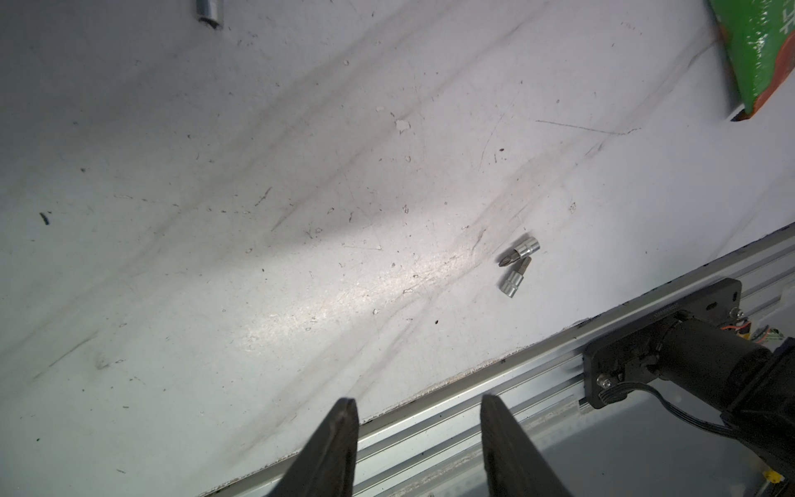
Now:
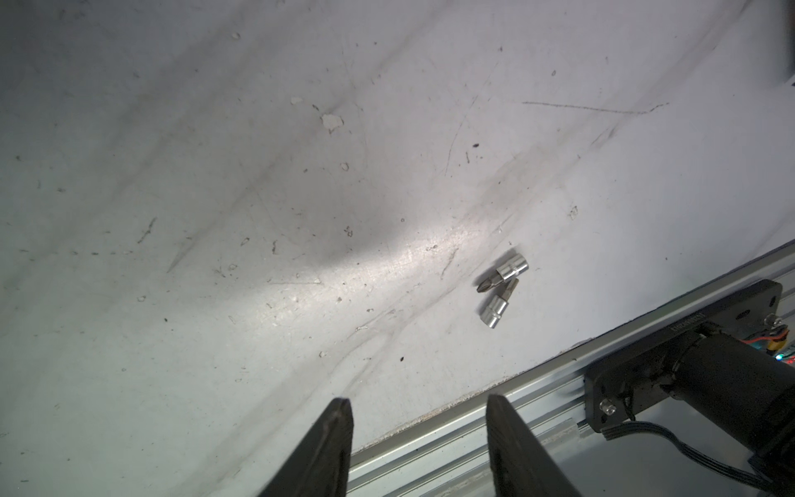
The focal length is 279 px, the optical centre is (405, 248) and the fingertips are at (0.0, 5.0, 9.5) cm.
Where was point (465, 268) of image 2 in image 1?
[490, 246]
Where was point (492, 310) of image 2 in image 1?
[511, 282]
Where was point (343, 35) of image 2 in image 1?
[415, 67]
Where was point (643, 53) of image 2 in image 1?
[621, 91]
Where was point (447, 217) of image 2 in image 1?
[478, 203]
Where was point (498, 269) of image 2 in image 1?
[516, 248]
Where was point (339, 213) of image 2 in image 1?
[400, 194]
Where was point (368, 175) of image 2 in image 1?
[424, 166]
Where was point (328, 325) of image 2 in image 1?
[382, 286]
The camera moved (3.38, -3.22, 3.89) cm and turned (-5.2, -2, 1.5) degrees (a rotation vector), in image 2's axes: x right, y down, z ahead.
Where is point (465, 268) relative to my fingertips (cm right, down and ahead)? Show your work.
Same point in image 1: (490, 246)
Lens distortion: small
Corrected for the turn = (490, 246) rotated by (5.2, 2, -1.5) degrees = (501, 218)
Shift in y = 218 − 268 = -50 px
Pixels from centre = 218 − 248 = -30 px
Depth = (focal length × move down − pixels from centre × move ahead) / shift = (279 × (-3.22) − (-30) × 3.89) / (-50) = (-898.38 − (-116.7)) / (-50) = -781.68 / (-50) = 15.6 cm
Right of the camera = (x − centre x) × depth / focal length = (465 − 405) × 15.6 / 279 = 3.4 cm
Down from the camera = (y − centre y) × depth / focal length = (268 − 248) × 15.6 / 279 = 1.1 cm
From the fingertips = (right, down, depth) − fingertips = (3.4, 1.1, 15.6) − (0.0, 5.0, 9.5) = (3.4, -3.9, 6.1) cm
Would the fingertips close on that exact spot? no
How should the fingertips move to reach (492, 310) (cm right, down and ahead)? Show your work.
Same point in image 1: (511, 282)
Lens distortion: small
Corrected for the turn = (511, 282) rotated by (5.2, 2, -1.5) degrees = (522, 254)
Shift in y = 254 − 310 = -56 px
Pixels from centre = 254 − 248 = 6 px
Depth = (focal length × move down − pixels from centre × move ahead) / shift = (279 × (-3.22) − 6 × 3.89) / (-56) = (-898.38 − 23.34) / (-56) = -921.72 / (-56) = 16.5 cm
Right of the camera ≈ 5.1 cm
Down from the camera ≈ 3.4 cm
From the fingertips = (right, down, depth) − fingertips = (5.1, 3.4, 16.5) − (0.0, 5.0, 9.5) = (5.1, -1.6, 7.0) cm
Would the fingertips close on that exact spot? no
